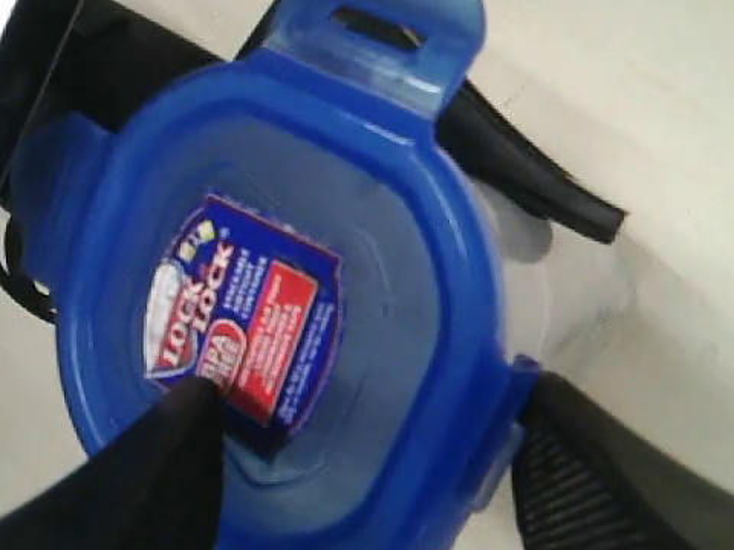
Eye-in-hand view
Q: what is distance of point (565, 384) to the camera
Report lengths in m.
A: 0.108
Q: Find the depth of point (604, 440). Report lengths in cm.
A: 9.2
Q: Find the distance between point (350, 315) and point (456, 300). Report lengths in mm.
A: 17
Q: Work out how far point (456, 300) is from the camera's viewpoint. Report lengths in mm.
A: 104
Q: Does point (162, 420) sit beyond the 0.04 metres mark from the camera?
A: yes
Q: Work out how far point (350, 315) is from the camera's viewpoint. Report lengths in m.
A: 0.111
